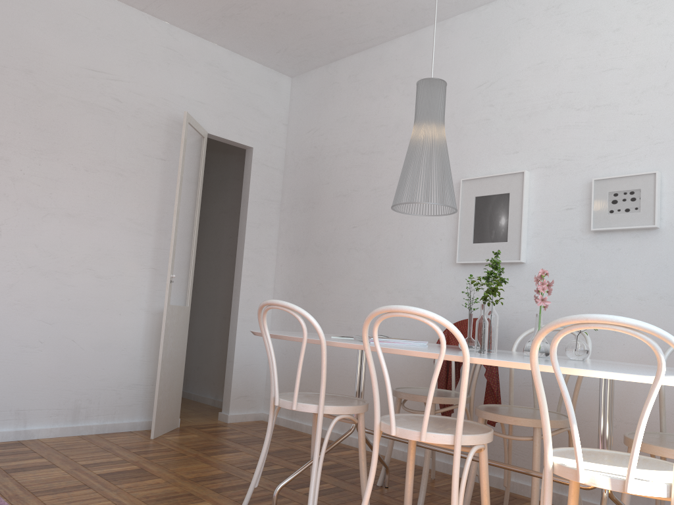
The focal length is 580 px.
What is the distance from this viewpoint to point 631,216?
2865 millimetres

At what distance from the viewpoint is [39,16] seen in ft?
11.9

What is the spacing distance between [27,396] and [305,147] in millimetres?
2701

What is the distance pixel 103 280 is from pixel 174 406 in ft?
3.32

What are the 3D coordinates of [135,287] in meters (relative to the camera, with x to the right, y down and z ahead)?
(-1.39, 0.17, 4.03)

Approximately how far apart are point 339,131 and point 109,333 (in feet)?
7.33

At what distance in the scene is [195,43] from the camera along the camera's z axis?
4.39 meters

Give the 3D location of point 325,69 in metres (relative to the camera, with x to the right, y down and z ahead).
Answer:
(-0.09, -1.57, 4.74)

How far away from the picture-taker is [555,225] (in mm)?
3185

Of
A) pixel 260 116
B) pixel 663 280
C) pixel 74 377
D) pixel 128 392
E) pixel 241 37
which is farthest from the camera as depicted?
pixel 260 116

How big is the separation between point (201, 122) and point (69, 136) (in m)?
1.00

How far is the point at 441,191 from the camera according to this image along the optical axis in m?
2.48

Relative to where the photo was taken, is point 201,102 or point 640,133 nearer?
point 640,133

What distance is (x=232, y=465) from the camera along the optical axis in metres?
3.29

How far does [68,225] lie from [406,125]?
233 cm

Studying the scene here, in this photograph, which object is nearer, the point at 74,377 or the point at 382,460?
the point at 382,460

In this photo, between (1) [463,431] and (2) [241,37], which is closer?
(1) [463,431]

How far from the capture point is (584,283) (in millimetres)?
3031

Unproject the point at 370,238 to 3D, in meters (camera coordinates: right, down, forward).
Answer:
(0.24, -0.17, 4.15)

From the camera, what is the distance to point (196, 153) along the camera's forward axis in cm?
425

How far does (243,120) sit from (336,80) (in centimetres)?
81

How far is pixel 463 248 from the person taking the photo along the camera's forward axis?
11.6 feet

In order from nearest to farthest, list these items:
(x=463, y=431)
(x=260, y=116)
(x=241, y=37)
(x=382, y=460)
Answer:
(x=463, y=431), (x=382, y=460), (x=241, y=37), (x=260, y=116)
